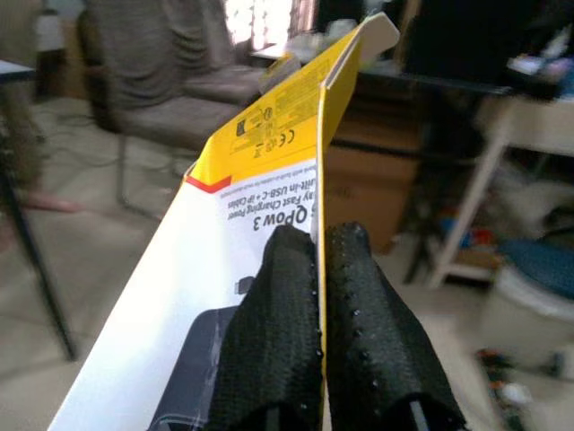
**Question:** In the actual world, point (56, 324) is how far from point (322, 377), in mm? Roughly is fine. Reply in plain English.
**Answer:** A string stretched from point (56, 324) to point (322, 377) would measure 919 millimeters.

**Question:** Depth estimate for point (56, 324), please. Measure in mm. Roughly is fine. Reply in plain English.
**Answer:** The depth of point (56, 324) is 795 millimeters.

**Question:** I need the actual distance from point (497, 155) to point (484, 312), not the on-screen one. Measure in mm. Roughly is fine. Reply in plain English.
**Answer:** The segment joining point (497, 155) and point (484, 312) has a length of 430 millimeters.

**Question:** Compute the depth difference, point (497, 155) minus point (322, 377). Measure in mm. Roughly is fine. Reply in plain English.
**Answer:** Point (497, 155) is farther from the camera than point (322, 377) by 892 millimeters.

